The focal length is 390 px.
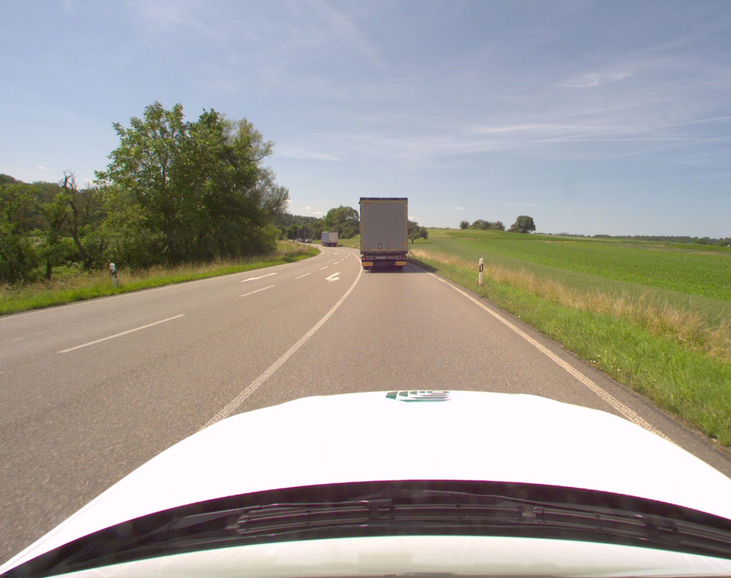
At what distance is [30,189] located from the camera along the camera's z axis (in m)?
19.7

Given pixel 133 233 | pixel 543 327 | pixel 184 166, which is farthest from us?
pixel 184 166

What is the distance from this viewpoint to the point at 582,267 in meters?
38.0

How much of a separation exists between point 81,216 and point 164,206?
5770 mm

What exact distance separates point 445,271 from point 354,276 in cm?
501

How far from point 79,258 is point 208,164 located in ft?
38.2

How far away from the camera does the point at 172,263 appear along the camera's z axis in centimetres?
3158

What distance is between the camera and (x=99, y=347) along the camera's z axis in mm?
6807

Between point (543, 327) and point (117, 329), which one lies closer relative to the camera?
point (543, 327)

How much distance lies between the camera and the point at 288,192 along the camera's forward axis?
50.5m

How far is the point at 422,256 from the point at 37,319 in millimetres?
26630

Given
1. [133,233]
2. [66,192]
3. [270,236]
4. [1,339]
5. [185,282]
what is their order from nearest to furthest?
[1,339]
[185,282]
[66,192]
[133,233]
[270,236]

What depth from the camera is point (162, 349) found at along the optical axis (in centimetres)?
639

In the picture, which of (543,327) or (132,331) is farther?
(132,331)

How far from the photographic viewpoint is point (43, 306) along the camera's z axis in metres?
11.2

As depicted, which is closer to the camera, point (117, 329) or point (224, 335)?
point (224, 335)

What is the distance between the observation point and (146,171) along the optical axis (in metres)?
28.9

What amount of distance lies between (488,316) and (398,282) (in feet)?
25.4

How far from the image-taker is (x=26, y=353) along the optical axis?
21.5ft

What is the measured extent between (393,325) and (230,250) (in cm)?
2903

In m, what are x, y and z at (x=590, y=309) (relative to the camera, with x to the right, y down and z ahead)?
(5.13, 0.48, 8.43)

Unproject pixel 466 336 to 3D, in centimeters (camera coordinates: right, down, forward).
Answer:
(166, 76, 630)

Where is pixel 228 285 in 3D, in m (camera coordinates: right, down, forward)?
(-5.03, -0.18, 15.52)
